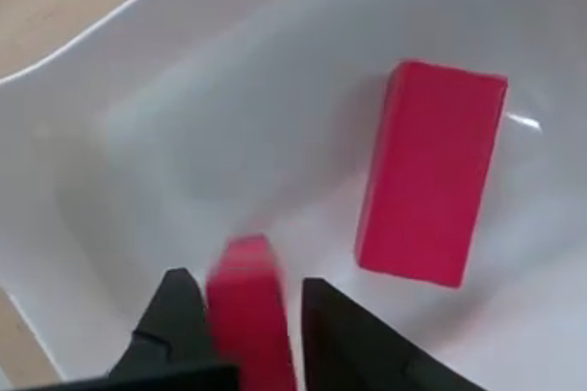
What's the straight distance from the white bin seen at (71,178) over to the red block seen at (443,104)? -> 0.127 m
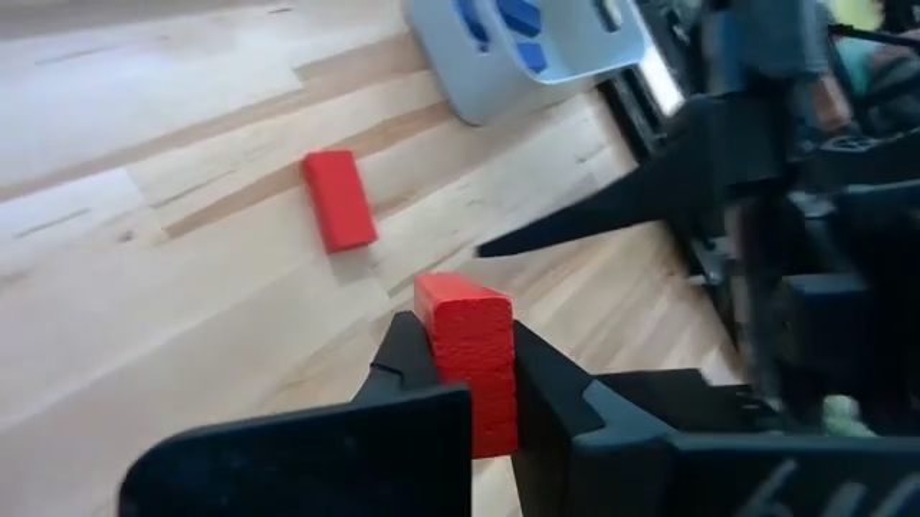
What's the straight distance from the red block seen at (327,167) over to the white bin seen at (493,88)? -> 0.137 m
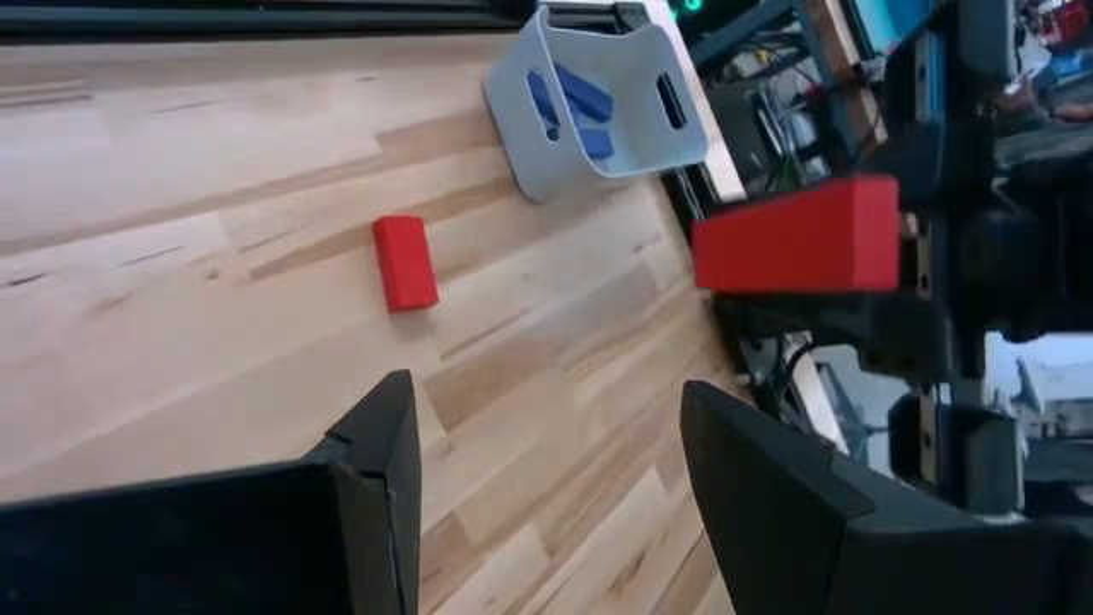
What's the straight distance from the red block seen at (412,292) over to the white bin seen at (620,62)? -> 0.329 m
